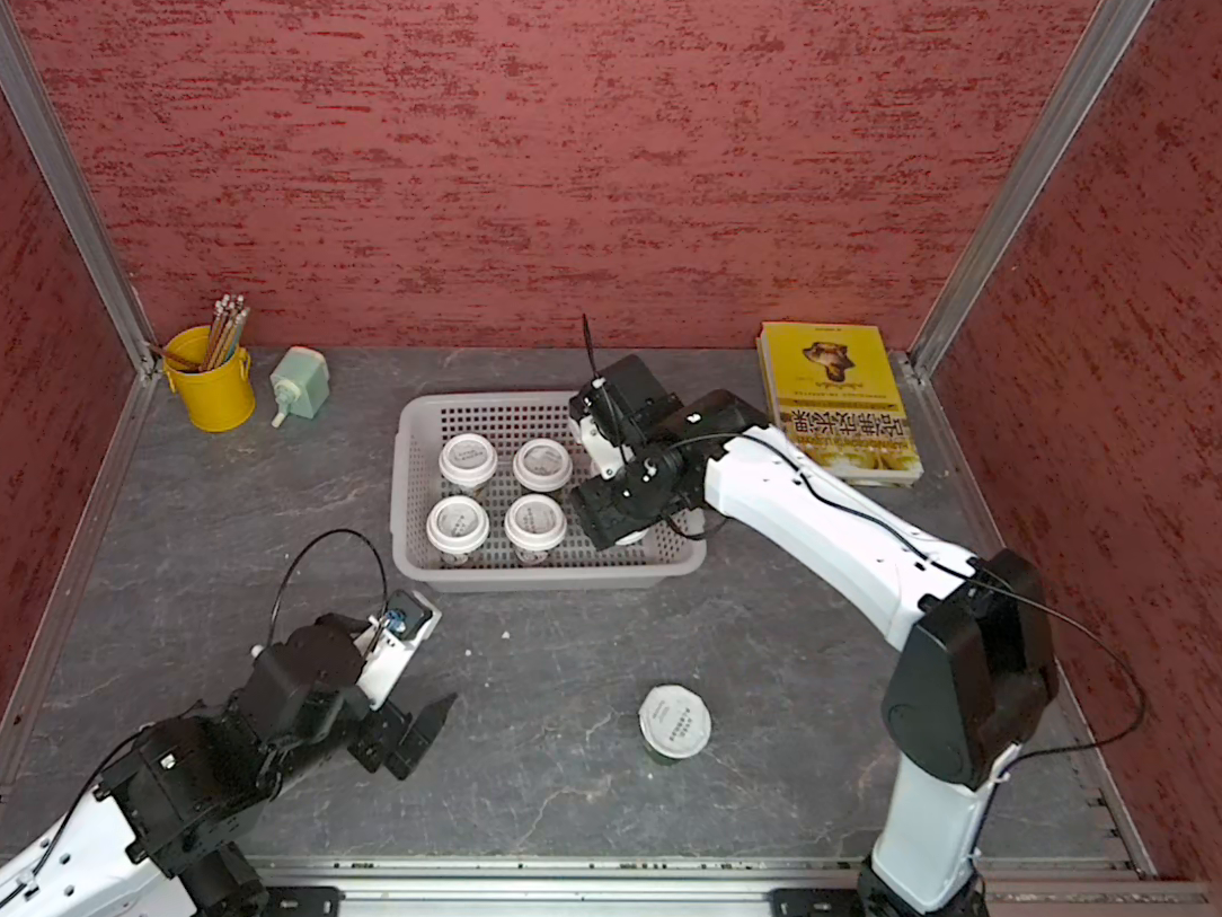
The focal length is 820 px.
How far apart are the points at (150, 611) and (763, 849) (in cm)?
72.1
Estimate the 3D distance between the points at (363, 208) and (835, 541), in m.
0.757
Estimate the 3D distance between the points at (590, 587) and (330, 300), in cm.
55.9
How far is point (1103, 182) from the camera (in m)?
0.917
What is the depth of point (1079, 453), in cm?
94.3
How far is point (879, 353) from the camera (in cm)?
119.7
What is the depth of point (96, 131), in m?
0.988
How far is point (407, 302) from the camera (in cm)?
120.1
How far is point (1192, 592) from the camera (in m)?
0.795
